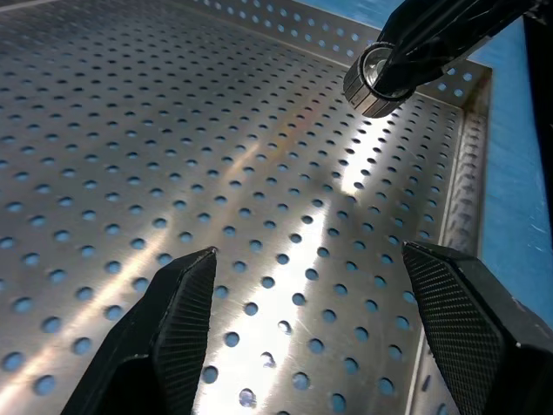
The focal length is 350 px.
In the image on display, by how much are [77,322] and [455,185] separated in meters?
0.240

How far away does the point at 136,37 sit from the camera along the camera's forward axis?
1.010ft

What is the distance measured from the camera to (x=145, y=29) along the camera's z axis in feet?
1.051

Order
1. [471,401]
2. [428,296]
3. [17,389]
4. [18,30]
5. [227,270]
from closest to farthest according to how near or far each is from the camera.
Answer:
[471,401] < [428,296] < [17,389] < [227,270] < [18,30]

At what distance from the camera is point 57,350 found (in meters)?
0.136

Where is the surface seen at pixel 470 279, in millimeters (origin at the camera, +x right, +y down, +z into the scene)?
(42, 15, 73)

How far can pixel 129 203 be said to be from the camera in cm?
18.9

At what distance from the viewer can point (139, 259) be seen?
6.64 inches

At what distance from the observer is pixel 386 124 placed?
28.4 centimetres

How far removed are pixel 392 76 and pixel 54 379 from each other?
201 millimetres

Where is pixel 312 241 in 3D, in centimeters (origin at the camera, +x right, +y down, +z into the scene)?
(2.0, 1.9, 19.1)

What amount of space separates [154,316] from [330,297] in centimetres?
11.6

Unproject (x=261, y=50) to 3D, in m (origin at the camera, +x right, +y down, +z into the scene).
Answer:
(-0.014, -0.152, 0.332)

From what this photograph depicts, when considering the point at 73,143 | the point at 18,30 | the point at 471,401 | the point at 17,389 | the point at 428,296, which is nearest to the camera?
the point at 471,401

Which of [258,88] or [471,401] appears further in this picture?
[258,88]

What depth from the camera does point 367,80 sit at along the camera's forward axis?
187 mm

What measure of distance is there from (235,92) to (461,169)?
18.1 centimetres

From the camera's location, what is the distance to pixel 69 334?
5.54 inches

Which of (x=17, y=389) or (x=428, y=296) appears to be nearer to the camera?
(x=428, y=296)

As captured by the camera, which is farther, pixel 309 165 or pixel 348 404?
pixel 309 165

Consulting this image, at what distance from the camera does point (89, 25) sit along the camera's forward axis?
0.305 meters

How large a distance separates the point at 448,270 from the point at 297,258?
0.108 m

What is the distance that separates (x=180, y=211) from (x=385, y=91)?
0.129 m
